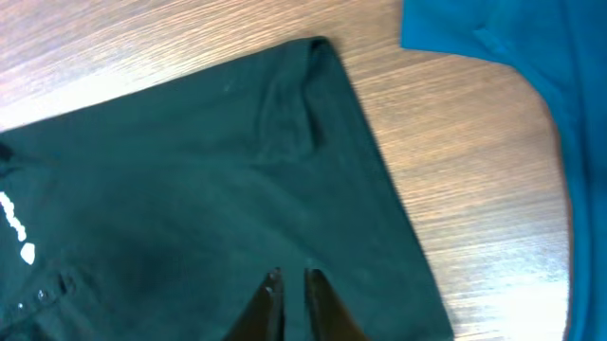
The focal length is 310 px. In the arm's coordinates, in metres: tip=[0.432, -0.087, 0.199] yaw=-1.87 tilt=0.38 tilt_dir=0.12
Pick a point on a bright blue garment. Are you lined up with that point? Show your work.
Bright blue garment: at (542, 36)
Where the gripper would land: (335, 187)
Error right in the image ≈ 0.165 m
Error up in the image ≈ 0.130 m
Image right, in the arm's axes = (cos(yaw), sin(yaw)) = (cos(-1.87), sin(-1.87)) = (-0.295, -0.956)
Image up, in the arm's axes = (-sin(yaw), cos(yaw)) = (0.956, -0.295)
Move = error right * image right + error up * image up = 0.165 * (-0.295, -0.956) + 0.130 * (0.956, -0.295) = (0.076, -0.196) m
Target = tip + move = (0.432, -0.087) + (0.076, -0.196) = (0.508, -0.283) m
Length of the move = sqrt(0.076^2 + (-0.196)^2) = 0.210 m
Lined up (within 0.02 m)? 0.210 >= 0.02, so no
